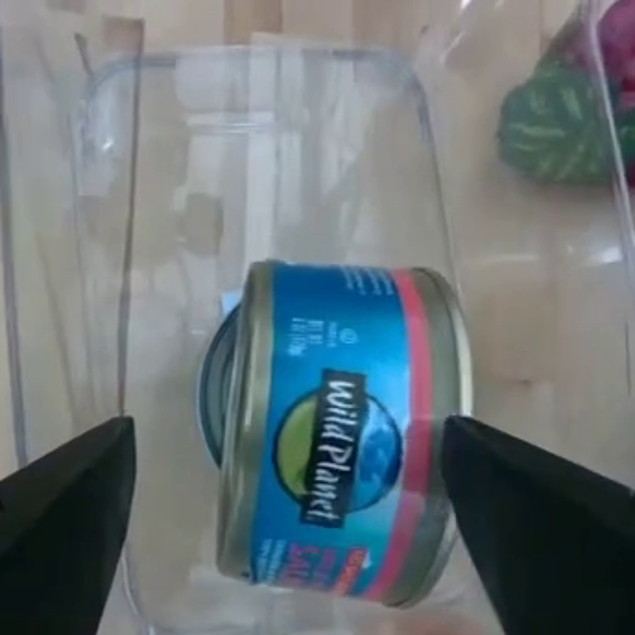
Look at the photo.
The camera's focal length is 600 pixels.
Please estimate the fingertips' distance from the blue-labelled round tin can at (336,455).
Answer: 11 millimeters
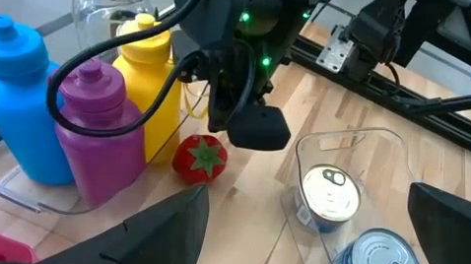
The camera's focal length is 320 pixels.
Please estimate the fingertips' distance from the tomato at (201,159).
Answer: 298 millimeters
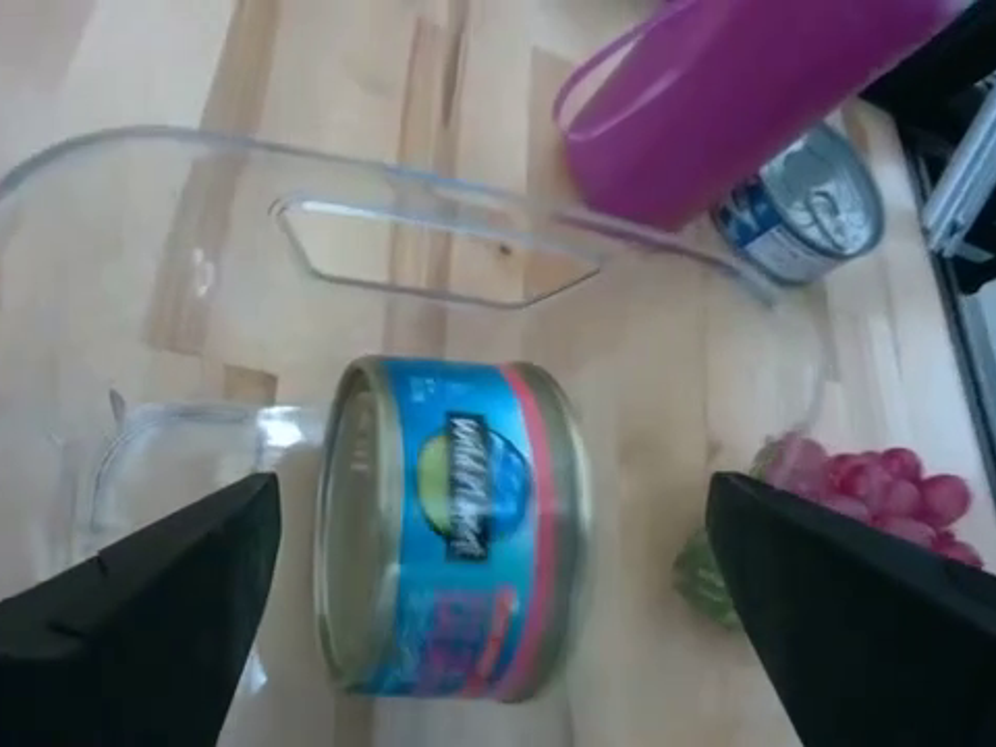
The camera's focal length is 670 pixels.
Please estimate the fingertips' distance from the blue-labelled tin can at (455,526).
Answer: 23 millimeters
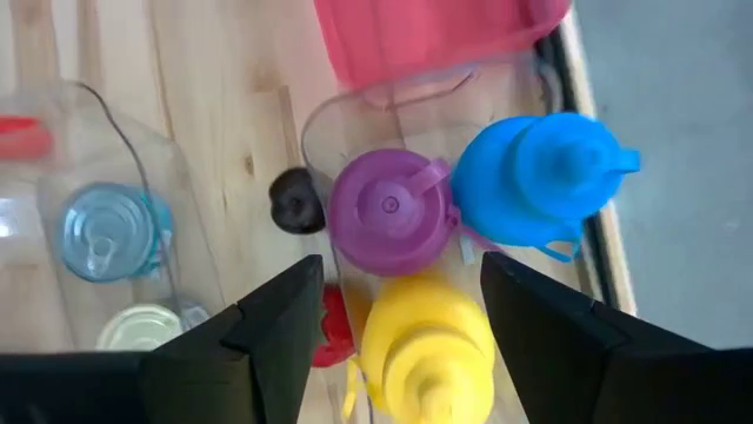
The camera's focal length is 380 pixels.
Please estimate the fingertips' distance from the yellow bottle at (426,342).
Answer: 66 millimeters
